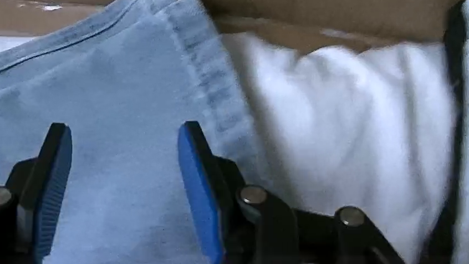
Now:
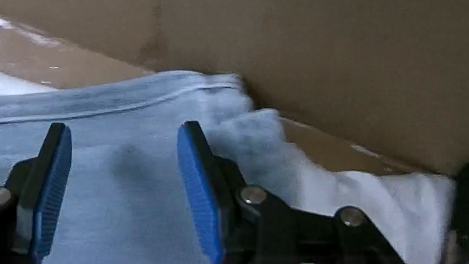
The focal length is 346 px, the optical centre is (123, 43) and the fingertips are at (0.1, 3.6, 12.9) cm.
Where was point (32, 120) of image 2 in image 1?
[36, 56]
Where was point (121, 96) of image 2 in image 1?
[95, 22]
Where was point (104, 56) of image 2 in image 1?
[91, 6]
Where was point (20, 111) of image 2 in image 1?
[27, 52]
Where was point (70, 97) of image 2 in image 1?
[62, 33]
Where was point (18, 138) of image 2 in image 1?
[27, 72]
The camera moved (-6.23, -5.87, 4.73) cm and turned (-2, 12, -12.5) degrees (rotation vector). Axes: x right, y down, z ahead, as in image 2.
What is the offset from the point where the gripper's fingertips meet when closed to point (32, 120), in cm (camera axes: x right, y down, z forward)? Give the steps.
Same point in image 1: (36, 56)
Lens distortion: small
With the camera's turn undone = (36, 56) rotated by (2, -12, 12.5) degrees = (-46, 16)
Disparity in y = 16 - 120 = -104 px
Pixels from centre = 16 - 43 = -27 px
Depth = (focal length × move down - pixels from centre × move ahead) / disparity = (346 × (-5.87) - (-27) × 4.73) / (-104) = (-2031.02 - (-127.71)) / (-104) = -1903.31 / (-104) = 18.3 cm
Right of the camera ≈ -5.0 cm
Down from the camera ≈ 4.3 cm
From the fingertips = (right, down, depth) - fingertips = (-5.0, 4.3, 18.3) - (0.1, 3.6, 12.9) = (-5.1, 0.7, 5.4) cm
Would the fingertips close on that exact spot? no
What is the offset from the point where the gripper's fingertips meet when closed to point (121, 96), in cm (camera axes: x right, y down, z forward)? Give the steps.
Same point in image 1: (95, 22)
Lens distortion: small
With the camera's turn undone = (95, 22) rotated by (2, -12, 12.5) degrees = (27, -5)
Disparity in y = -5 - 96 = -101 px
Pixels from centre = -5 - 43 = -48 px
Depth = (focal length × move down - pixels from centre × move ahead) / disparity = (346 × (-5.87) - (-48) × 4.73) / (-101) = (-2031.02 - (-227.04)) / (-101) = -1803.98 / (-101) = 17.9 cm
Right of the camera = (x - centre x) × depth / focal length = (121 - 123) × 17.9 / 346 = -0.1 cm
Down from the camera = (y - centre y) × depth / focal length = (96 - 43) × 17.9 / 346 = 2.7 cm
From the fingertips = (right, down, depth) - fingertips = (-0.1, 2.7, 17.9) - (0.1, 3.6, 12.9) = (-0.2, -0.9, 5.0) cm
Would the fingertips close on that exact spot? no
